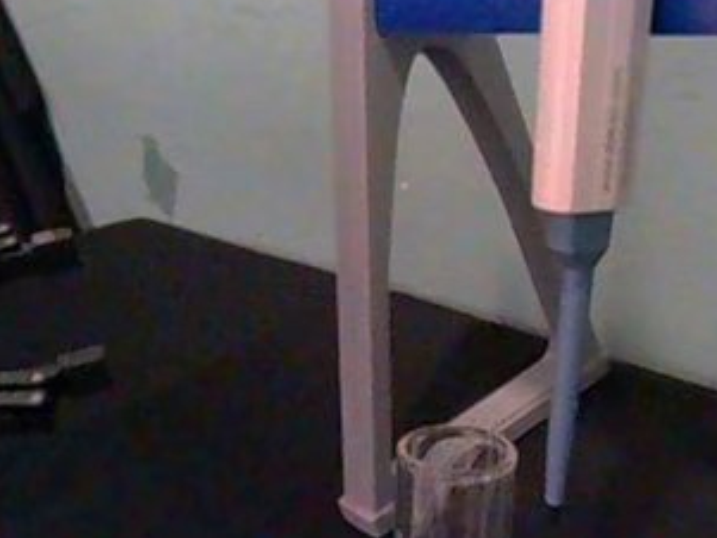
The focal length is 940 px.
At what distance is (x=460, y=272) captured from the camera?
58.3 centimetres

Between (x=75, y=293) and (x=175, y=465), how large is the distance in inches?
12.18

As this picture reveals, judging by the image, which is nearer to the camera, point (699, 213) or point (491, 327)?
point (699, 213)

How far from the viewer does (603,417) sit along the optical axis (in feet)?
1.466

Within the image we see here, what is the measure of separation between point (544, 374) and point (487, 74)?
0.159 metres

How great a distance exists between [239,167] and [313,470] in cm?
34.6

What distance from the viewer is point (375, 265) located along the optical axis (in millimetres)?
371

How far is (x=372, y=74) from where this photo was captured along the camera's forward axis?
35.6 centimetres

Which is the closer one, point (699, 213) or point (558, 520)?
point (558, 520)

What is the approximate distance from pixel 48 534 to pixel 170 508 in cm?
6.2

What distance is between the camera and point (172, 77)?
76.8 cm

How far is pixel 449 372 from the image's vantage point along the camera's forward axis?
0.520 metres

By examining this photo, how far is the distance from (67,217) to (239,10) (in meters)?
0.477

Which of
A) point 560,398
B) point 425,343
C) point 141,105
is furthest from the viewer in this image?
point 141,105

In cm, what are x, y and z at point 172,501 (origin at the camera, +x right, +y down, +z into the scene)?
(-9.3, 11.6, 46.2)

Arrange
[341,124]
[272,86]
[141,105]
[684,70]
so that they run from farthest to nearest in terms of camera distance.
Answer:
1. [141,105]
2. [272,86]
3. [684,70]
4. [341,124]

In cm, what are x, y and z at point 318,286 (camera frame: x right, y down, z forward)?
(-2.8, 1.4, 67.4)

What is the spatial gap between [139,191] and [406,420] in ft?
1.687

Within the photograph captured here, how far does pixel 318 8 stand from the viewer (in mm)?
589

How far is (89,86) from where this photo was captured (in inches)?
35.26

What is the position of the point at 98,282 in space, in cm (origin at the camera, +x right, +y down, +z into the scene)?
(-21.2, 1.2, 78.0)

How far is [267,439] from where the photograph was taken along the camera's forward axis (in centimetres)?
49.9

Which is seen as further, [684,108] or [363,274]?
[684,108]
